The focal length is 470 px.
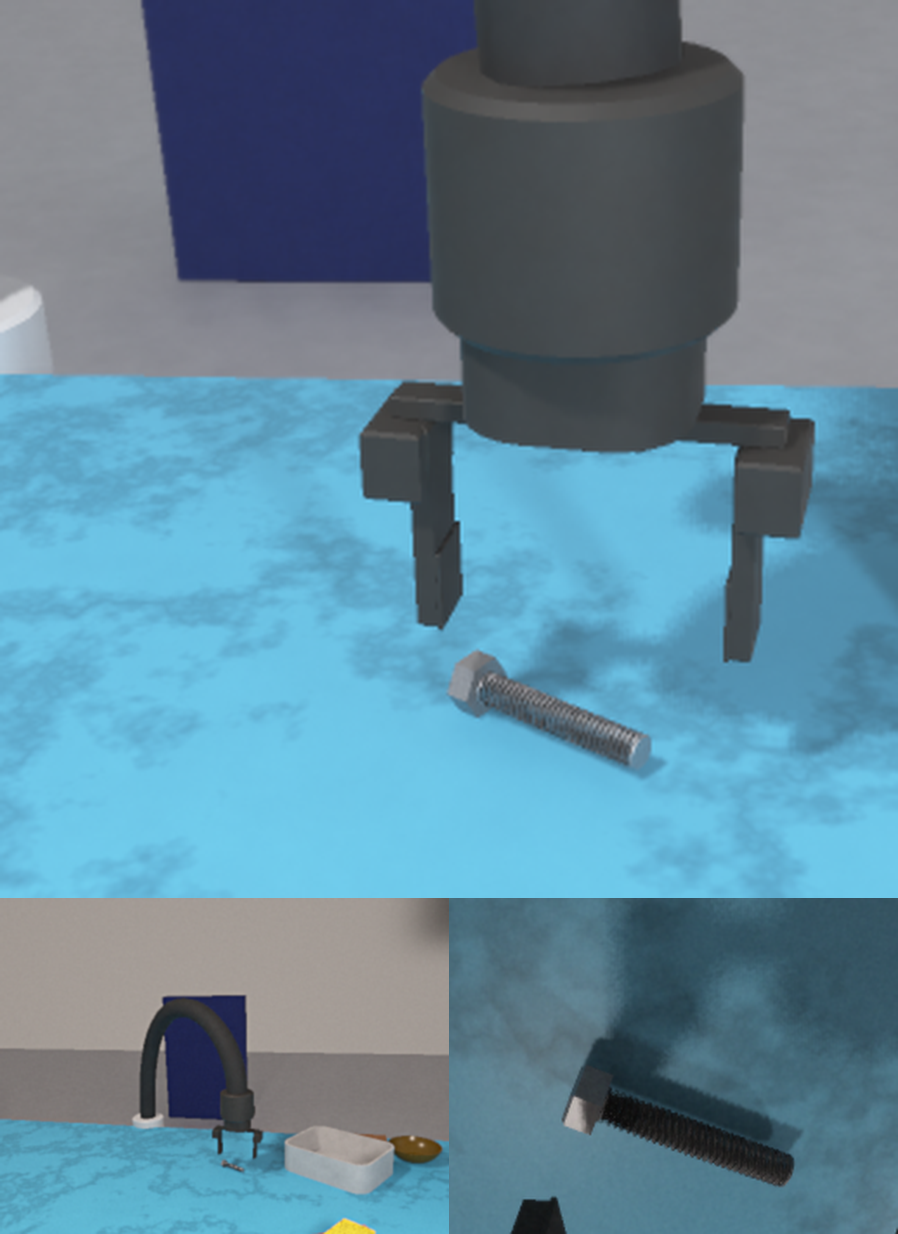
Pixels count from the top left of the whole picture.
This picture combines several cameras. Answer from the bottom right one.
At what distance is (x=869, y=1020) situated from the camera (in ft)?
0.368

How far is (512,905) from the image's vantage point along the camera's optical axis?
0.103 metres

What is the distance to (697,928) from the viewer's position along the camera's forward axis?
0.104 meters

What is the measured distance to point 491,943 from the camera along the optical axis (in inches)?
4.21

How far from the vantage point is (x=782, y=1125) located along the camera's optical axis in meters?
0.128

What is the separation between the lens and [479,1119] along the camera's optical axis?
0.431 ft

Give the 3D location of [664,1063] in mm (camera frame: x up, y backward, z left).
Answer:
(1, -120, 2)

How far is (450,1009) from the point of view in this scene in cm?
11.5

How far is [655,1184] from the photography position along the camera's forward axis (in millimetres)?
140

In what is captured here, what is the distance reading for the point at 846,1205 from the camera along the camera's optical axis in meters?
0.142
